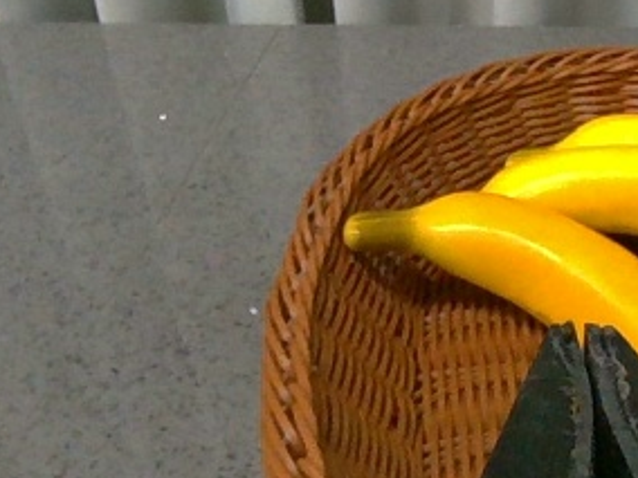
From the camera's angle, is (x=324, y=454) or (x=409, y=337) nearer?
(x=324, y=454)

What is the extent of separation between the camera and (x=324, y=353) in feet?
0.956

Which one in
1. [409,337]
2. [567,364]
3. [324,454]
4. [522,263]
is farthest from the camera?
[409,337]

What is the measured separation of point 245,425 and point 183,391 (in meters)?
0.032

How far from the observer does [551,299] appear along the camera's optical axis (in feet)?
1.026

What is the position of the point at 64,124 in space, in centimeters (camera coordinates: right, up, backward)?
(-14.4, 6.7, -54.3)

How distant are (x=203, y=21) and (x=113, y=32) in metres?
0.072

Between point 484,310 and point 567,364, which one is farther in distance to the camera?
point 484,310

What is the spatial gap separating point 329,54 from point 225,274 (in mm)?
232

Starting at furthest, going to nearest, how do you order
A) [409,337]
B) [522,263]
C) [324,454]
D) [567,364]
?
1. [409,337]
2. [522,263]
3. [324,454]
4. [567,364]

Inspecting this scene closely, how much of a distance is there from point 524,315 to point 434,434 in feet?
0.224

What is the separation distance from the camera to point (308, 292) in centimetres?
29.8

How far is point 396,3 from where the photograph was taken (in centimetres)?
63.4

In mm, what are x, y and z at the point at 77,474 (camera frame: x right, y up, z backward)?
(-80, -79, -331)

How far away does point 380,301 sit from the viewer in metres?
0.346

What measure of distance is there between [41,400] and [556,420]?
1.017 feet

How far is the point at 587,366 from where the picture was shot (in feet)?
0.294

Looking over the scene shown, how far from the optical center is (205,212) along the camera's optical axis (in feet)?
1.484

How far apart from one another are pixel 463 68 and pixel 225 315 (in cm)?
25.4

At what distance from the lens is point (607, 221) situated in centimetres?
34.0

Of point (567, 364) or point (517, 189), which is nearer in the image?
point (567, 364)

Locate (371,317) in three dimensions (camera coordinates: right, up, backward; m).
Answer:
(0.020, -0.028, -0.333)

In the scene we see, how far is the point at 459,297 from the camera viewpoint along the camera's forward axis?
364 millimetres
